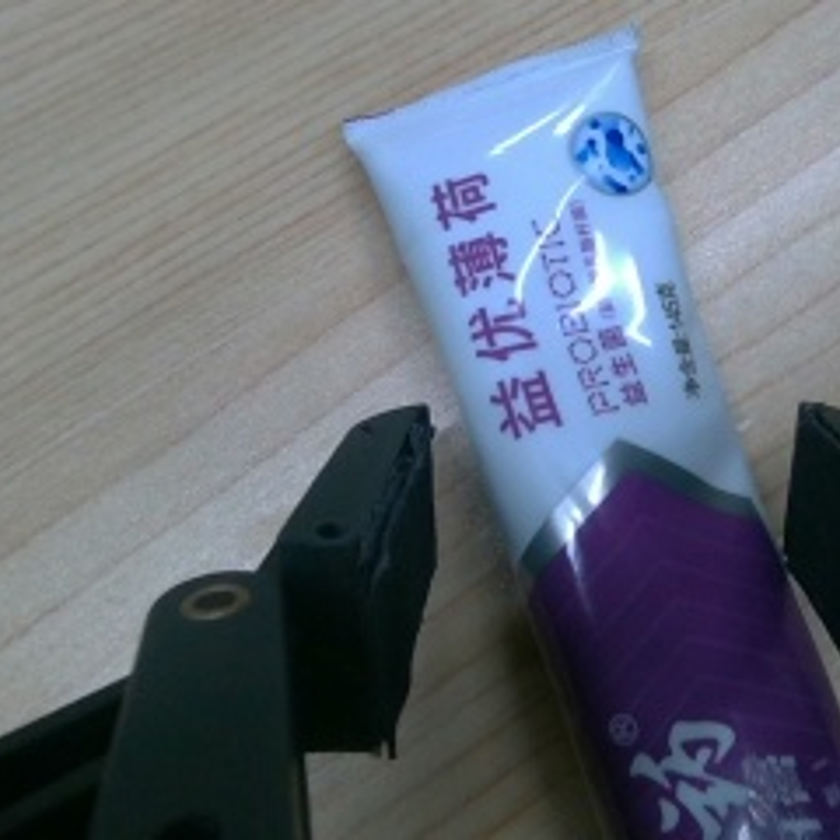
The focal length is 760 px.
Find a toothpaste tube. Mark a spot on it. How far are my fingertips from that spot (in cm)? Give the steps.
Where the fingertips would meet: at (597, 470), depth ~ 11.4 cm
Toothpaste tube: at (509, 166), depth ~ 10.3 cm
Ahead = object depth - fingertip depth = 10.3 - 11.4 = -1.1 cm
Right of the fingertips ~ -1.3 cm
Down from the fingertips ~ -4.2 cm
Distance = sqrt(ahead**2 + right**2 + down**2) = sqrt((-1.1)**2 + (-1.3)**2 + (-4.2)**2) = 4.5 cm
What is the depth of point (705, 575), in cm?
9.3
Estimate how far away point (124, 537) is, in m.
0.114
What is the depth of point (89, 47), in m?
0.125
